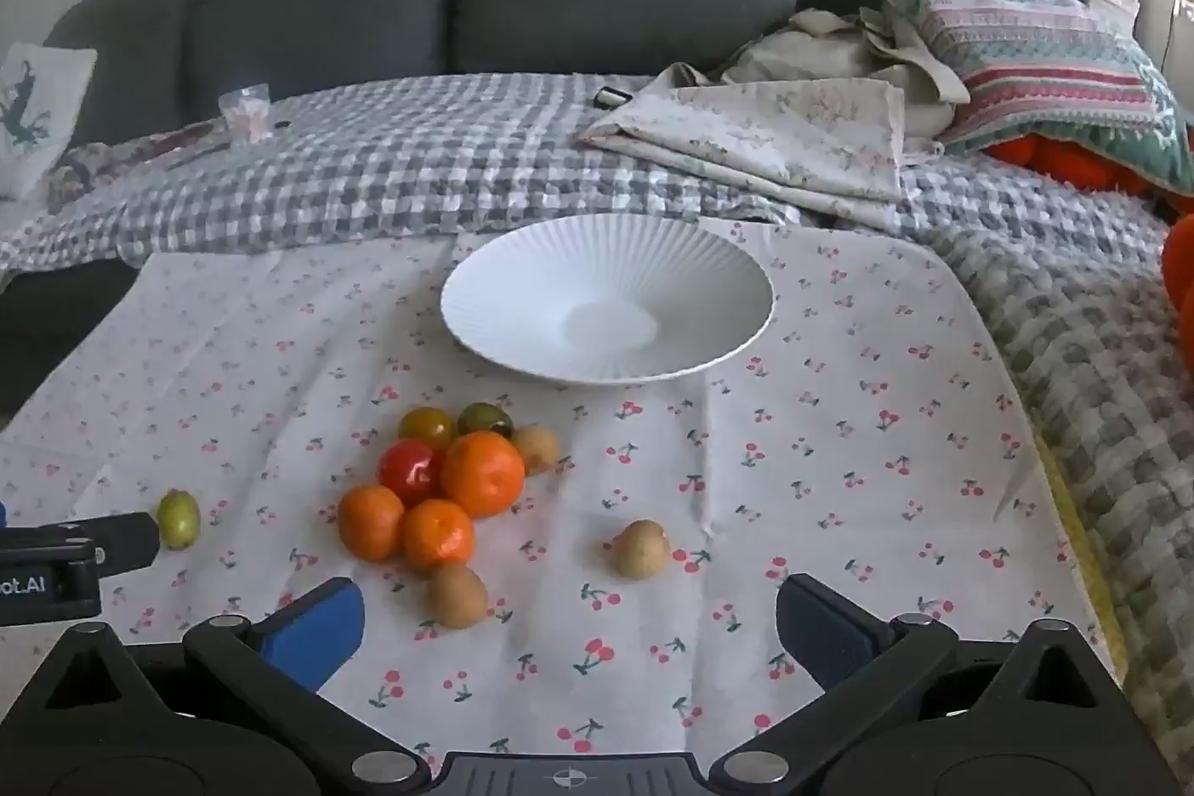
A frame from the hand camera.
Measured from the camera, the small round brown fruit at [644, 545] is 0.27 meters away.
The span of the small round brown fruit at [644, 545] from edge to edge is 0.03 meters.
The depth of the red tomato at [407, 469] is 0.31 meters.
